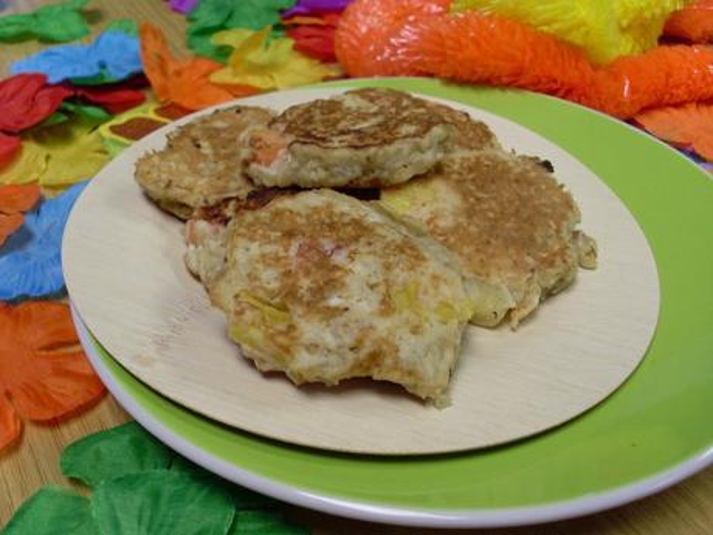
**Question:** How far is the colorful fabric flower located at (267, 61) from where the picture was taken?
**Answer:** 503 millimetres

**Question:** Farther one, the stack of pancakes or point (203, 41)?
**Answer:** point (203, 41)

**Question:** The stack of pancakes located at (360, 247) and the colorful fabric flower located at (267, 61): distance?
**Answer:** 215 millimetres

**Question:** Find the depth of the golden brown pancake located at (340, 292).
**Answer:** 300 millimetres

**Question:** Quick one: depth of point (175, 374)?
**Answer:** 300 millimetres

